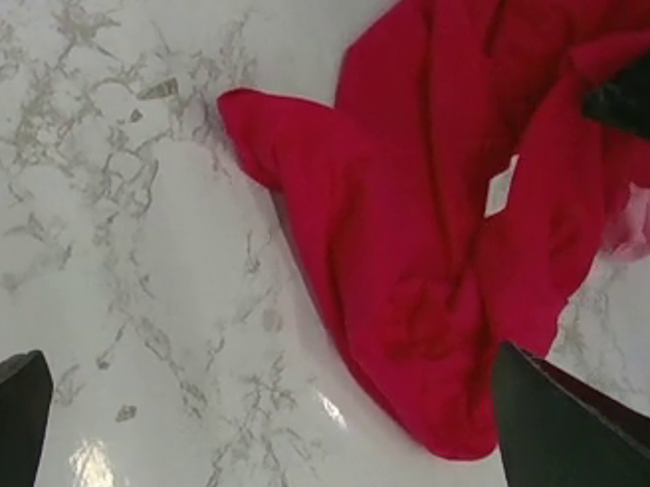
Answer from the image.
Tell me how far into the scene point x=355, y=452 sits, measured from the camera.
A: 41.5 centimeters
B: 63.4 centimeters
A
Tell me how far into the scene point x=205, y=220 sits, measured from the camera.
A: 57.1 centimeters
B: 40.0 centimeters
B
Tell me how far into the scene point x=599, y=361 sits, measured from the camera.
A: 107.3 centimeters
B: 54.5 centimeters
B
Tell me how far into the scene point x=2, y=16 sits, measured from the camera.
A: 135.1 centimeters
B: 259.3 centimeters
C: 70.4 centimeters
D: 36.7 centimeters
D
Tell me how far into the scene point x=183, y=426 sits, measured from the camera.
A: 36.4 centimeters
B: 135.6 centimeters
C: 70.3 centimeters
A
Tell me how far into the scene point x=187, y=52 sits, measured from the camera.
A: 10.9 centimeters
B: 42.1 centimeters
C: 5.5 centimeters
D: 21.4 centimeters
B
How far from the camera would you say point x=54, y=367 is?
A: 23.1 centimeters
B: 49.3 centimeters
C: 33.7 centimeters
C
